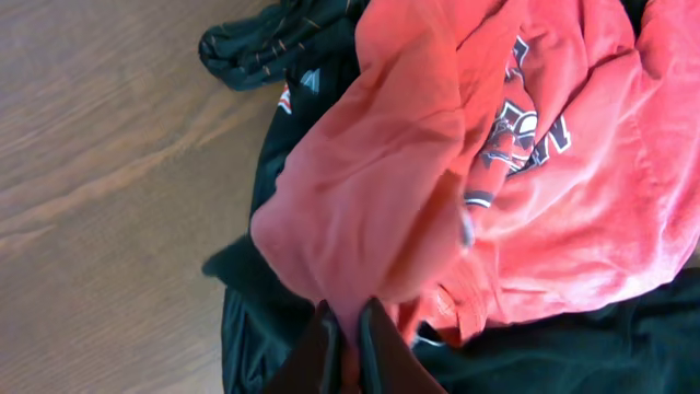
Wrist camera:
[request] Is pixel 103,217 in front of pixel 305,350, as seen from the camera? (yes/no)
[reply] no
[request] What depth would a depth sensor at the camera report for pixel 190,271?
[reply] Depth: 11.6 in.
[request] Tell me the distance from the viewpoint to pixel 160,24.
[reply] Roughly 12.3 in from the viewpoint.
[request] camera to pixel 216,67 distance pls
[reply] Somewhere near 11.7 in.
